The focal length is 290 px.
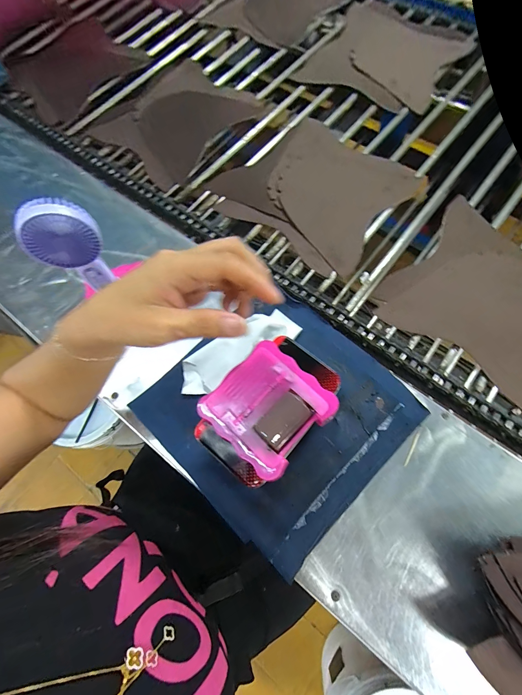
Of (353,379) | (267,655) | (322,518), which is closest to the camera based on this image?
(322,518)

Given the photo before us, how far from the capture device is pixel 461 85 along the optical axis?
66.2 centimetres

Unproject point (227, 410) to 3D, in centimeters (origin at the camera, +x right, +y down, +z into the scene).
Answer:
(-3.2, 6.5, 28.7)

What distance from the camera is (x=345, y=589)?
1.057 ft

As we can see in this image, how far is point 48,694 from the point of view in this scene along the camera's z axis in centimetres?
13.5

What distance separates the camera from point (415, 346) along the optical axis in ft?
1.479

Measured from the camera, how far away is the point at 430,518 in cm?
34.5

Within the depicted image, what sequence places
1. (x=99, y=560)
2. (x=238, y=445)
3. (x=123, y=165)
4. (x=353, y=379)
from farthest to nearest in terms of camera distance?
(x=123, y=165), (x=353, y=379), (x=238, y=445), (x=99, y=560)

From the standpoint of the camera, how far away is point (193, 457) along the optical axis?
1.279 feet

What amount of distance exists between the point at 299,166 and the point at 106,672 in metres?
0.716

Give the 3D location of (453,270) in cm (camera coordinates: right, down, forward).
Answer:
(32.4, -12.4, 49.0)

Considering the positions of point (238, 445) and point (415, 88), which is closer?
point (238, 445)

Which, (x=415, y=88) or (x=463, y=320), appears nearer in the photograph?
(x=463, y=320)

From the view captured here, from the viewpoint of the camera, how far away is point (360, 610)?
0.312 m

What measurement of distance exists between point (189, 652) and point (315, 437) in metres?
0.252

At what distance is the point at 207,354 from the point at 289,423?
0.676ft

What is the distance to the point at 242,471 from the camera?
0.295 metres

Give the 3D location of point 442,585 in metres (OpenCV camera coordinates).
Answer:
(0.216, 0.284, 0.313)

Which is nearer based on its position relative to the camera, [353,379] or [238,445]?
[238,445]

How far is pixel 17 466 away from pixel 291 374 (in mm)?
284

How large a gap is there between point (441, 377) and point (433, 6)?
0.936 meters

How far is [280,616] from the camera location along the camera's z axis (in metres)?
0.457

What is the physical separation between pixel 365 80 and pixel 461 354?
64.0 cm
